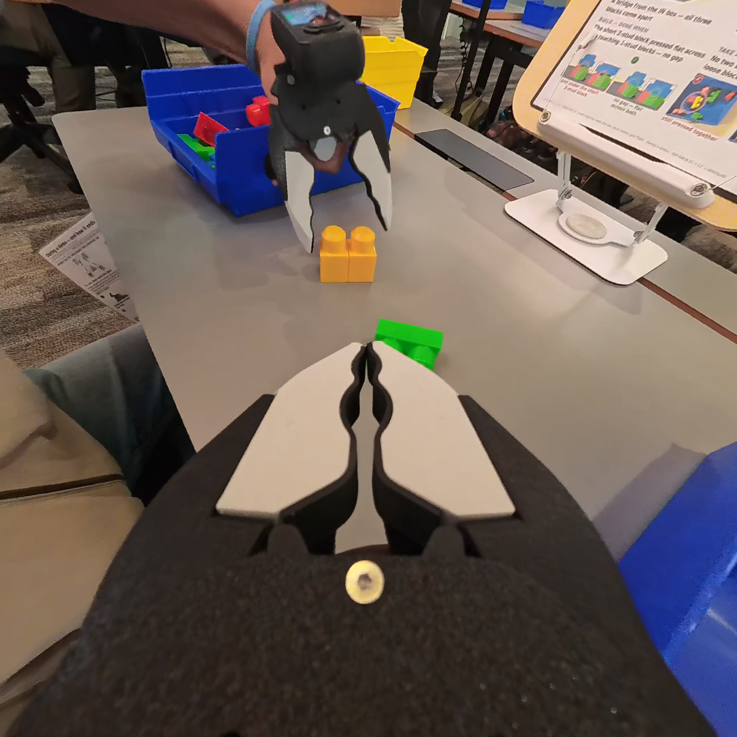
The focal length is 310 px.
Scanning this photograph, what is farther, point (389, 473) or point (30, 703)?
point (389, 473)

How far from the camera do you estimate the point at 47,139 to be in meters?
1.59

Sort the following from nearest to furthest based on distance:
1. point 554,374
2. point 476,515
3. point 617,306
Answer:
point 476,515 → point 554,374 → point 617,306

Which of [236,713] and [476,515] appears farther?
[476,515]

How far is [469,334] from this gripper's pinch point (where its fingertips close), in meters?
0.23

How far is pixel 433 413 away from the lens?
89 mm

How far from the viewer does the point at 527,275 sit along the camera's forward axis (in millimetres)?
420

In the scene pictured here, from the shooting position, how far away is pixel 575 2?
37.3 centimetres

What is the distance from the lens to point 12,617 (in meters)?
0.21

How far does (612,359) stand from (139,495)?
63.4cm

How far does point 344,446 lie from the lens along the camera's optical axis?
78 mm

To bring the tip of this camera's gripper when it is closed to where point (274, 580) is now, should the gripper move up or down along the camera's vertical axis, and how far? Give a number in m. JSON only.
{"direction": "down", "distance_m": 0.043}

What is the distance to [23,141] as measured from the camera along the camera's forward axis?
1.54m

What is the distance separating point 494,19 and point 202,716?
10.938 ft

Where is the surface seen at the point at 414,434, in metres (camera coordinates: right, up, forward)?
(0.012, -0.017, 0.082)

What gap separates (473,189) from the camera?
21.53 inches

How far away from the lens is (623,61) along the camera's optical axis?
1.143 feet

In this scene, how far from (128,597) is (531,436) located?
0.984ft

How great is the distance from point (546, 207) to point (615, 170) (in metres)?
0.17

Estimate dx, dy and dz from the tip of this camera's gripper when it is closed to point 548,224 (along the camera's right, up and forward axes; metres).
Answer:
(0.290, 0.222, 0.354)

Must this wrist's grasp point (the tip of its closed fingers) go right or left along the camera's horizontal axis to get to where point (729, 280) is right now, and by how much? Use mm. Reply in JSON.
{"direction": "right", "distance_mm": 547}

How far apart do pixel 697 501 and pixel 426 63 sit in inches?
68.51

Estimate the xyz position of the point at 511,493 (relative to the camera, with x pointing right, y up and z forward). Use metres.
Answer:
(0.031, -0.027, 0.067)

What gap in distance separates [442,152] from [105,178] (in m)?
0.58

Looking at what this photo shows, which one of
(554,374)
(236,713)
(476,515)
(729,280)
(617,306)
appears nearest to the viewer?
(236,713)

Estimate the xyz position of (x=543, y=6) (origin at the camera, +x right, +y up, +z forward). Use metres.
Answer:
(1.158, 2.394, 2.044)

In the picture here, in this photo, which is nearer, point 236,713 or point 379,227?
point 236,713
